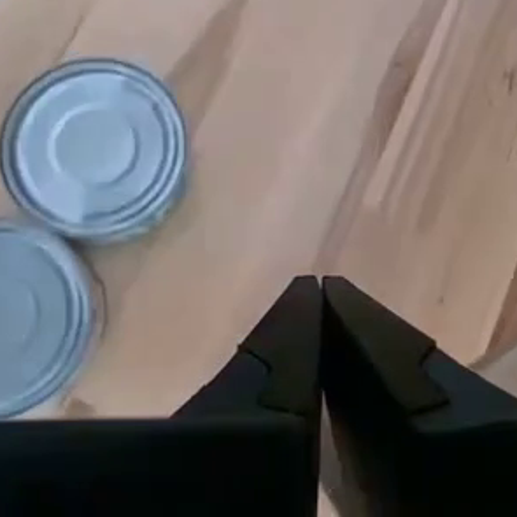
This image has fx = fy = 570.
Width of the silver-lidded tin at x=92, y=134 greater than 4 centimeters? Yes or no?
yes
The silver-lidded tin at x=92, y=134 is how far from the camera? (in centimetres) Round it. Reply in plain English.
The estimated depth of the silver-lidded tin at x=92, y=134 from the camera is 26 centimeters.
